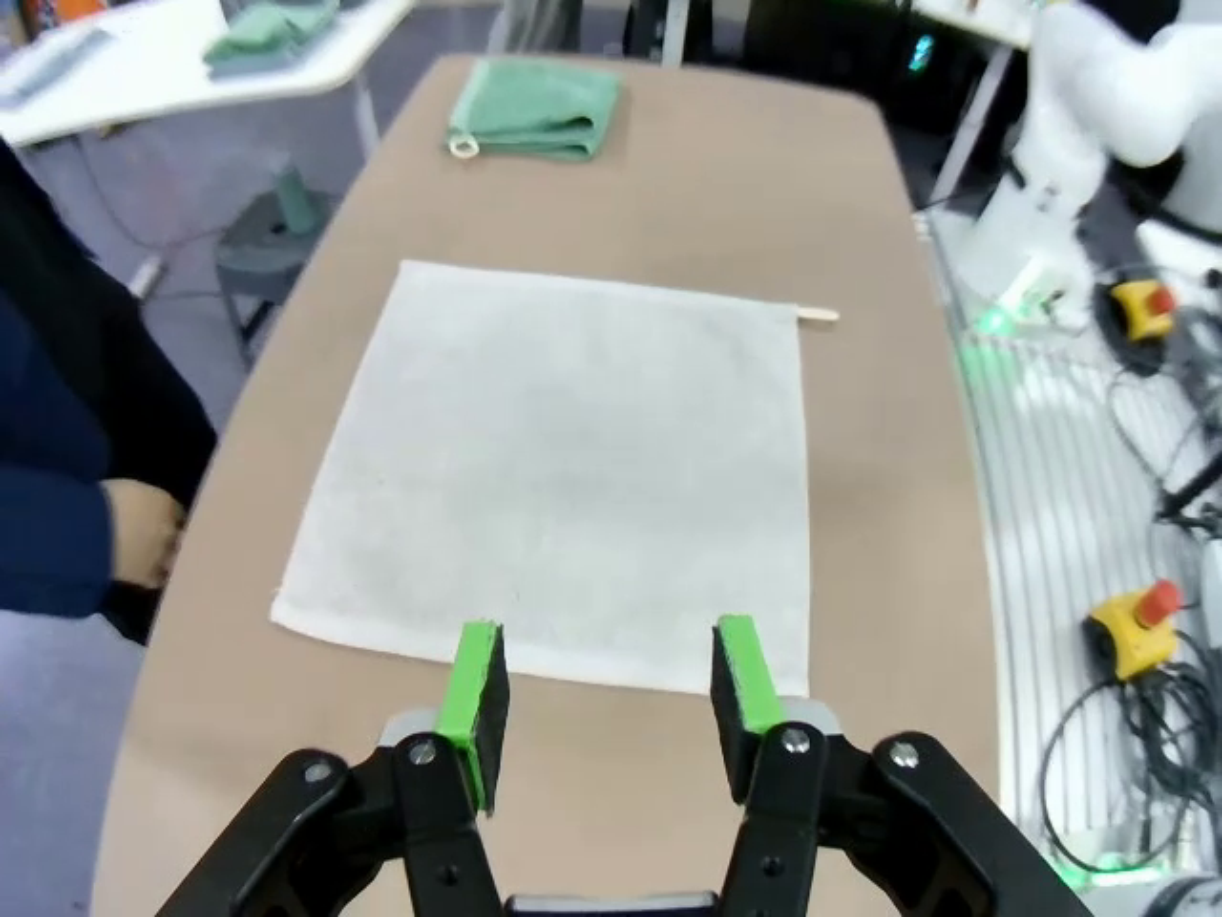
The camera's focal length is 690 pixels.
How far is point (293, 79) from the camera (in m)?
0.809
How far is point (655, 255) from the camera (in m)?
0.608
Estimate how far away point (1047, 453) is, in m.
0.691
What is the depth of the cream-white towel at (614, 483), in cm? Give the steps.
True size: about 35.4 cm
Edges: (328, 452), (806, 505)
Size in pixels = sqrt((806 - 328)^2 + (505 - 452)^2) = 481 px
Distance = focal length * true size / size in pixels = 690 * 35.4 / 481 = 50.8 cm
